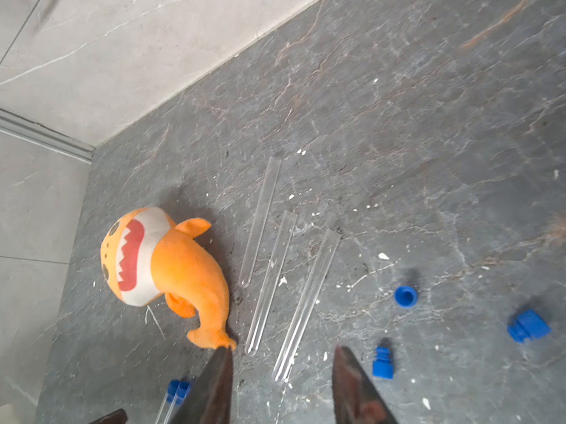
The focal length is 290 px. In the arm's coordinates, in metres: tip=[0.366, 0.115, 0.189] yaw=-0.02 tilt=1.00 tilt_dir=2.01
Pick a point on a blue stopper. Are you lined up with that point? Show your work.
Blue stopper: at (527, 327)
Spot straight below the gripper: (410, 338)
Offset right in the image ~ 0.076 m
Offset up in the image ~ 0.010 m
Image right, in the arm's axes = (cos(yaw), sin(yaw)) = (cos(-0.02), sin(-0.02)) = (1.000, -0.020)
Image up, in the arm's axes = (-sin(yaw), cos(yaw)) = (0.020, 1.000)
Move = offset right * image right + offset up * image up = 0.076 * (1.000, -0.020) + 0.010 * (0.020, 1.000) = (0.076, 0.008) m
Goal = tip + move = (0.366, 0.115) + (0.076, 0.008) = (0.442, 0.123) m
Length of the move = sqrt(0.076**2 + 0.008**2) = 0.076 m
Lined up (within 0.02 m)? 0.076 >= 0.02, so no
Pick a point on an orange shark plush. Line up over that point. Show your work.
Orange shark plush: at (154, 260)
Spot straight below the gripper: (410, 338)
Offset right in the image ~ -0.259 m
Offset up in the image ~ 0.071 m
Image right, in the arm's axes = (cos(yaw), sin(yaw)) = (cos(-0.02), sin(-0.02)) = (1.000, -0.020)
Image up, in the arm's axes = (-sin(yaw), cos(yaw)) = (0.020, 1.000)
Move = offset right * image right + offset up * image up = -0.259 * (1.000, -0.020) + 0.071 * (0.020, 1.000) = (-0.258, 0.076) m
Goal = tip + move = (0.366, 0.115) + (-0.258, 0.076) = (0.108, 0.191) m
Length of the move = sqrt((-0.258)**2 + 0.076**2) = 0.269 m
Lined up before moving (within 0.02 m)? 0.269 >= 0.02, so no
